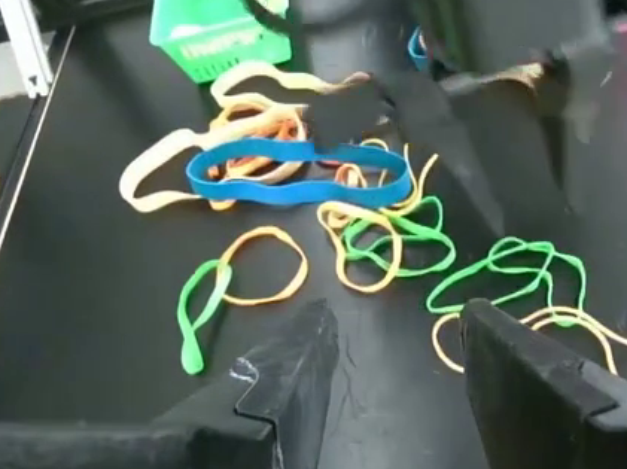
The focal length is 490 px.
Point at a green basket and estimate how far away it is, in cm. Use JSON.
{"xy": [207, 33], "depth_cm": 38.0}
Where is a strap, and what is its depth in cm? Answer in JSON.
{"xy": [264, 231], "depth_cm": 33.0}
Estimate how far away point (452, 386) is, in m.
0.26
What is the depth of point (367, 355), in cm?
27.7
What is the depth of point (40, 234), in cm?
37.0
